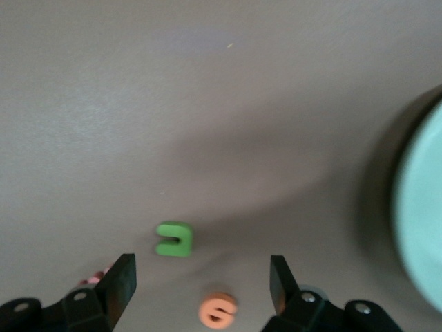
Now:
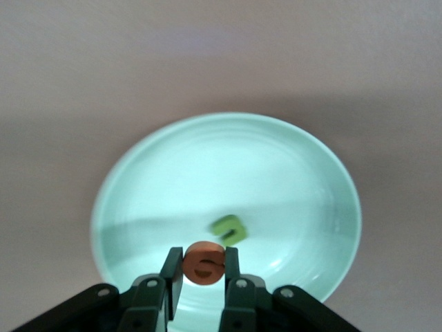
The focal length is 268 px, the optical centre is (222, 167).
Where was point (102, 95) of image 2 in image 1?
[356, 92]
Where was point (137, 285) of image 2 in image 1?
on the gripper
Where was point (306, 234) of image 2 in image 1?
out of view
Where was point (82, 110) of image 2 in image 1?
[339, 113]
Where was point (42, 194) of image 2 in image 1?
[310, 215]
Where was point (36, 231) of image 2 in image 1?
[308, 260]
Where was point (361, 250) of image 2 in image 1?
out of view
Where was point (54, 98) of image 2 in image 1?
[312, 111]
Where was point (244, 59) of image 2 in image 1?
out of view
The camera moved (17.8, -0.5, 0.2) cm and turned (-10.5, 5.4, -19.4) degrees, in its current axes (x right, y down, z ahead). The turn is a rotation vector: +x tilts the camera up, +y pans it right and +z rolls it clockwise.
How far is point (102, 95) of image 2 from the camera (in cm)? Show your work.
Same point in image 1: (356, 92)
Lens distortion: small
Corrected for the turn = (356, 92) rotated by (10.5, -5.4, 19.4) degrees = (358, 88)
Shift in x = 358 - 102 = 256 px
Pixels from centre = 358 - 222 = 136 px
Depth = (focal length * move right - pixels from centre * move ahead) / shift = (268 * 17.8 - 136 * 0.2) / 256 = (4770.4 - 27.2) / 256 = 4743.2 / 256 = 18.5 cm
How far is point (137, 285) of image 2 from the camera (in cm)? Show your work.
Same point in image 1: it moves with the camera, so can't triangulate
Depth ≈ 11.9 cm
